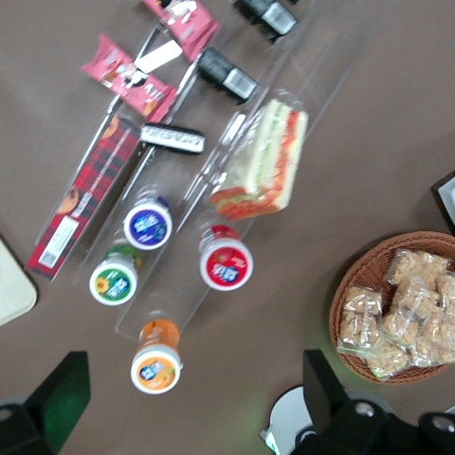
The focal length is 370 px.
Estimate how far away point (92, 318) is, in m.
0.629
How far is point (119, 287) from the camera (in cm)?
44.1
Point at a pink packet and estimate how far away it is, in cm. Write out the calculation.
Location: (114, 68)
Edges: (96, 54), (168, 108)
Apparent size = √((168 − 96)² + (108 − 54)²) = 90 px
Actual size ≈ 11.4 cm
Depth = focal length × actual size / apparent size = 370 × 11.4 / 90 = 46.9 cm
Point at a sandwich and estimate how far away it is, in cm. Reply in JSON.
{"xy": [257, 184], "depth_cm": 34.5}
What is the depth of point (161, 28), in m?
0.528
